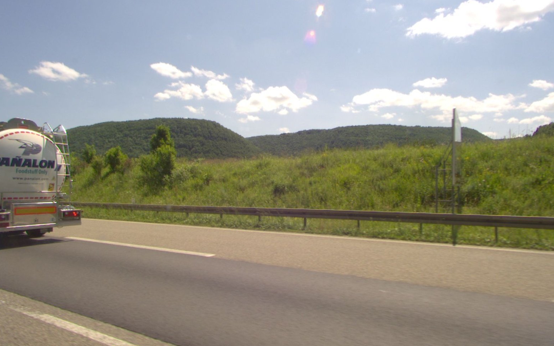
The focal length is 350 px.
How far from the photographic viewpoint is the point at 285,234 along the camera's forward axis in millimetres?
11610

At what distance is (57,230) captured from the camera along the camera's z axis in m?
11.0

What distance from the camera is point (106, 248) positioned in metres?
8.70

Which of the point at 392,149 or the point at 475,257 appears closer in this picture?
the point at 475,257

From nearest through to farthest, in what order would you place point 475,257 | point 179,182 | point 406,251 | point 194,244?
point 475,257
point 406,251
point 194,244
point 179,182

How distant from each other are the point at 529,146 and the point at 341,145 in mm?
9048

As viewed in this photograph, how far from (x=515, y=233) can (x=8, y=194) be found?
13645 millimetres

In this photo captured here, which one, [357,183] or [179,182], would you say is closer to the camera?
[357,183]

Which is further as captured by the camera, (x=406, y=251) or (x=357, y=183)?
(x=357, y=183)

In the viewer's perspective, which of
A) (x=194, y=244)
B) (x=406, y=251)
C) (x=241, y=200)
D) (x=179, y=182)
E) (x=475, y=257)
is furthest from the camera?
(x=179, y=182)

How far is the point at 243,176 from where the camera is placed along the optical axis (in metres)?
21.0

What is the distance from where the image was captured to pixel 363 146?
19.5 meters

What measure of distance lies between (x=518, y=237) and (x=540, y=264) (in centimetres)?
275

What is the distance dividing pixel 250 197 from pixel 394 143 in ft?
28.6

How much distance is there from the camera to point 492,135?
16944 millimetres

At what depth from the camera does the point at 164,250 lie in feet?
28.1

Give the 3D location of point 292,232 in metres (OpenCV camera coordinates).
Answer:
(0.54, 2.01, 12.32)

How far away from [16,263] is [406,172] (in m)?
14.4

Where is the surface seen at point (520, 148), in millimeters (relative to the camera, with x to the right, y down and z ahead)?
(10354, -1014, 14980)

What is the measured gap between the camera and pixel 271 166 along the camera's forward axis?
21305 millimetres

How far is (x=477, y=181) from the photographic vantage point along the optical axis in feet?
46.1

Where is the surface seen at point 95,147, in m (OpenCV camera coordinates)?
(-26.88, -3.65, 52.11)

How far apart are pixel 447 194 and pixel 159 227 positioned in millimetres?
11691
